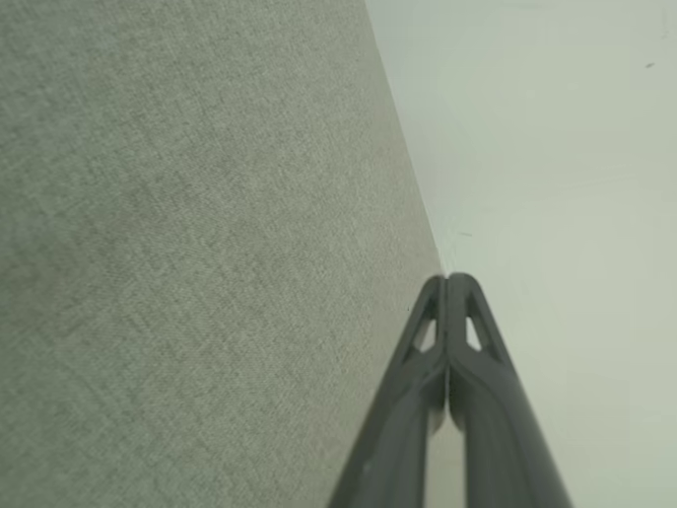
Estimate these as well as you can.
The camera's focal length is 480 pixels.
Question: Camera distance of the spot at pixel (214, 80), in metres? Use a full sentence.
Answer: Measured from the camera, the spot at pixel (214, 80) is 0.239 meters away.

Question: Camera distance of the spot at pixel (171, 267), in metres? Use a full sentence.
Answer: Measured from the camera, the spot at pixel (171, 267) is 0.201 meters away.

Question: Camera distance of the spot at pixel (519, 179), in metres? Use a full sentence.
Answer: Measured from the camera, the spot at pixel (519, 179) is 0.581 meters away.

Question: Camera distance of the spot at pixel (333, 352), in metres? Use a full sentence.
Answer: Measured from the camera, the spot at pixel (333, 352) is 0.293 meters away.

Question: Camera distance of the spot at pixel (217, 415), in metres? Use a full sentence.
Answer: Measured from the camera, the spot at pixel (217, 415) is 0.209 meters away.

